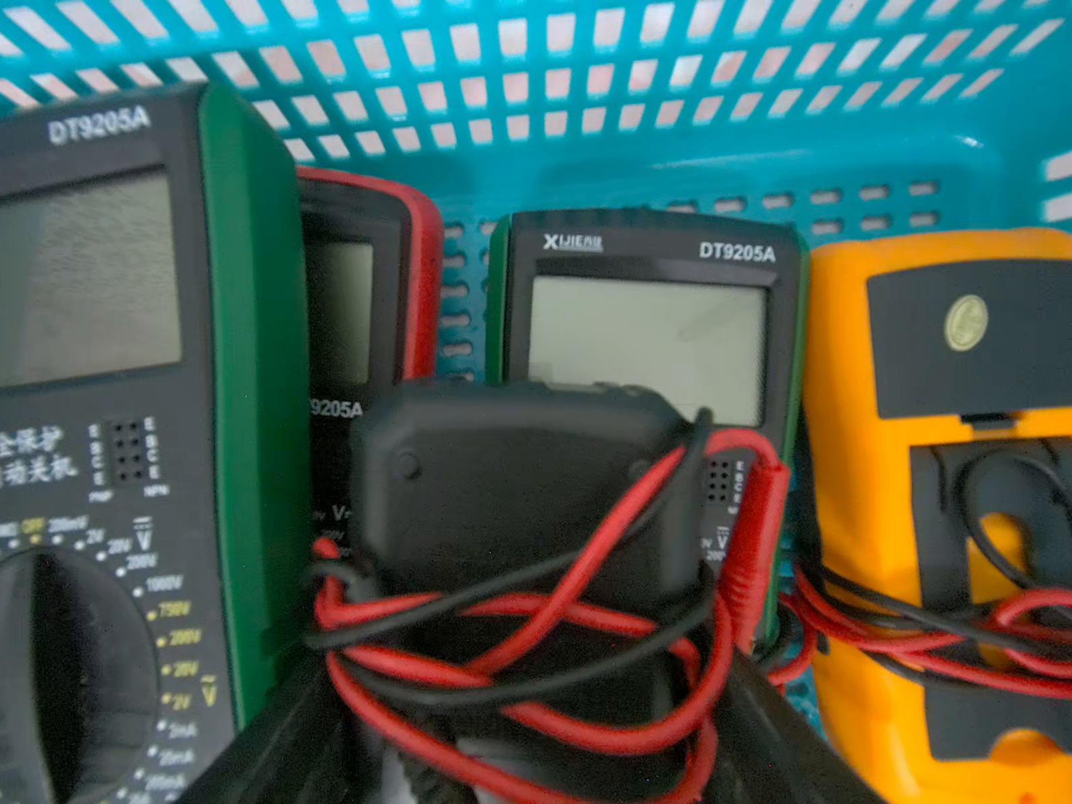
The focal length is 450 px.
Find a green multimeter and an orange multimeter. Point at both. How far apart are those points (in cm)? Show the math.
Green multimeter: pixel (630, 297), depth: about 12.3 cm
Orange multimeter: pixel (957, 370), depth: about 11.4 cm
Difference across the image: about 8.3 cm
Depth difference = 12.3 - 11.4 = 0.9 cm
Total distance = sqrt(difference across the image^2 + depth difference^2) = sqrt(8.3^2 + 0.9^2) = 8.3 cm
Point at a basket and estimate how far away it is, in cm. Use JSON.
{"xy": [853, 118], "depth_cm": 14.0}
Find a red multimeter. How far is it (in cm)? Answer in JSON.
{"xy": [371, 224], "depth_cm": 11.8}
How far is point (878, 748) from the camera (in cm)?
11.7
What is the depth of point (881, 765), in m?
0.116
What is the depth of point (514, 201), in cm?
15.6
